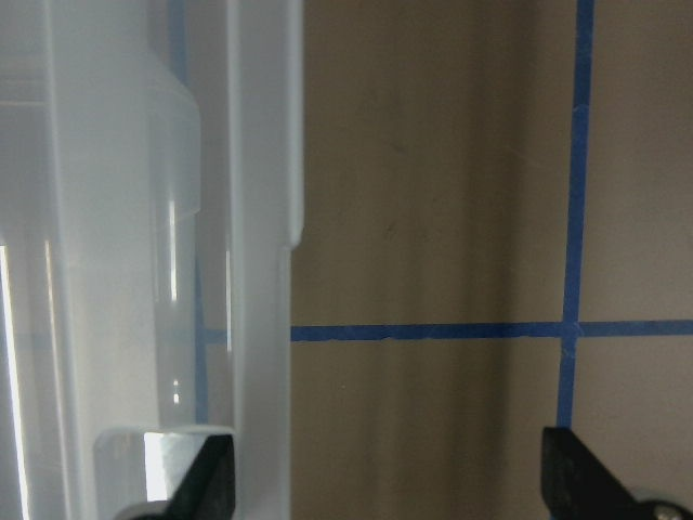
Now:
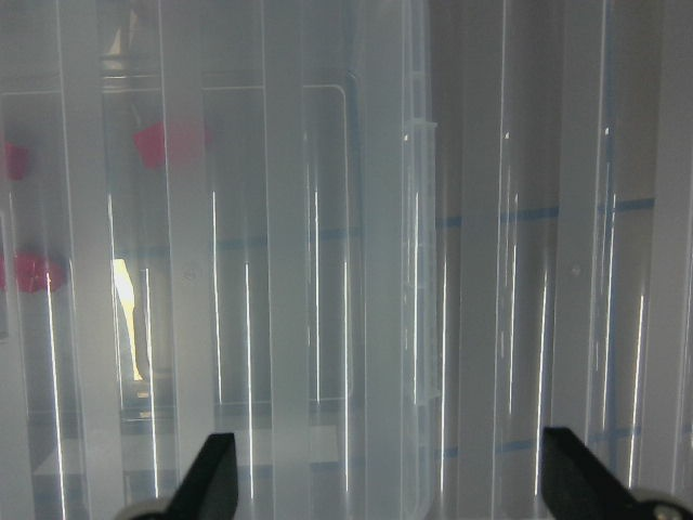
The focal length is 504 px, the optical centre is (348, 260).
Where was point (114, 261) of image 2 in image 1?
out of view
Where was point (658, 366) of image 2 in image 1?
out of view
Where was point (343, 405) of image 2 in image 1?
out of view
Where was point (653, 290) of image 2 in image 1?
out of view
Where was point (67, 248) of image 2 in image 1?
out of view
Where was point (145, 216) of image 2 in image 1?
out of view
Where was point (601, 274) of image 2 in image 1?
out of view
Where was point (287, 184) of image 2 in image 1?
out of view
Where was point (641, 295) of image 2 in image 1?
out of view
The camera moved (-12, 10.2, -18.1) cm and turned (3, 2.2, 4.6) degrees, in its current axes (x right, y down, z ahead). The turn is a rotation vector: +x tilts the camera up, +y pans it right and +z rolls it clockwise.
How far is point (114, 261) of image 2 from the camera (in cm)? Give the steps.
Match in image 1: out of view, so can't triangulate
Depth by eye ≈ 31.4 cm
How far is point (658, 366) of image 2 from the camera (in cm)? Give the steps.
Match in image 1: out of view, so can't triangulate
Depth by eye ≈ 32.7 cm
